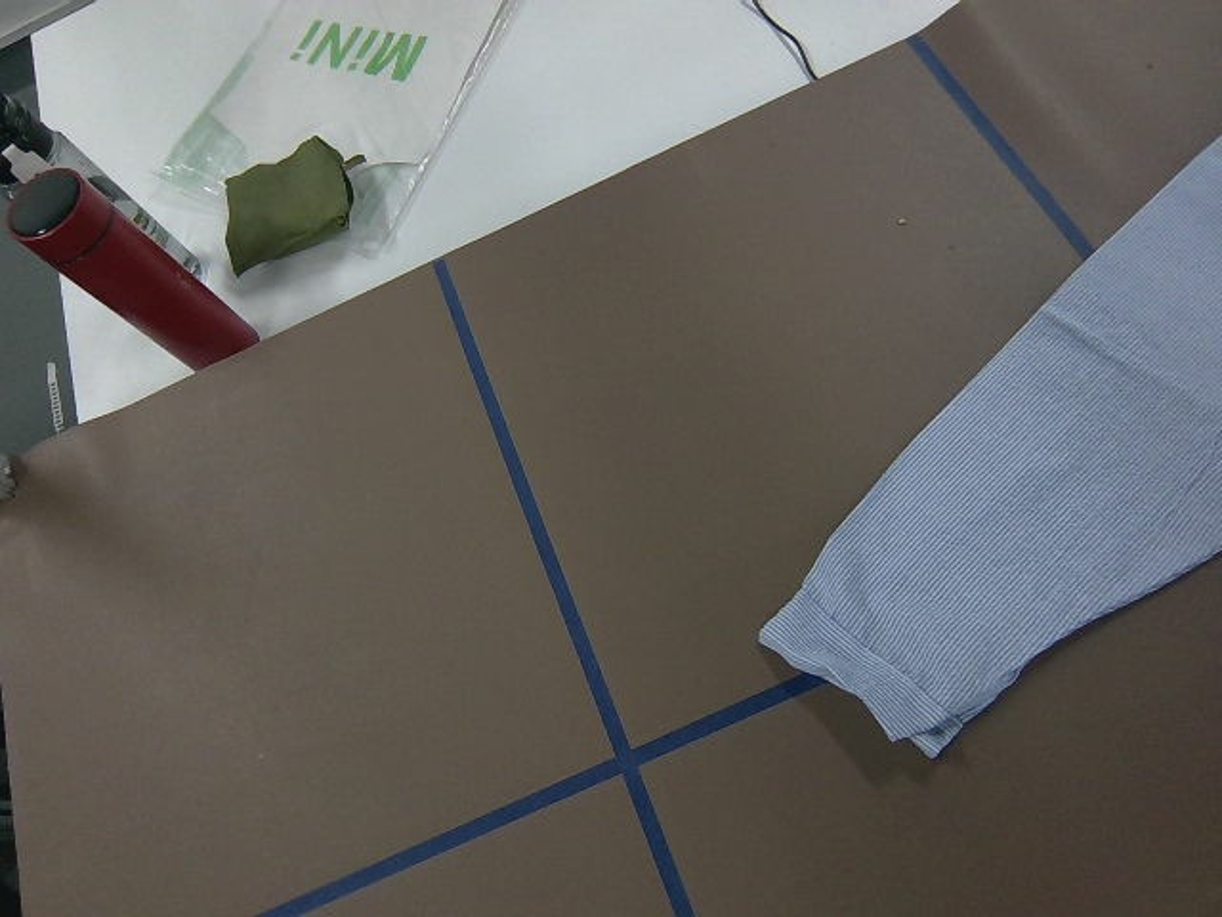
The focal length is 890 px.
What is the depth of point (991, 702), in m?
0.489
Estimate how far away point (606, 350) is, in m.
0.626
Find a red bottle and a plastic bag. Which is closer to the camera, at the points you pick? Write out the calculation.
Red bottle: at (125, 268), depth ≈ 66.6 cm
Plastic bag: at (327, 115), depth ≈ 90.8 cm
Comparison: 66.6 < 90.8
Closer: red bottle
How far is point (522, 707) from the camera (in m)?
0.543
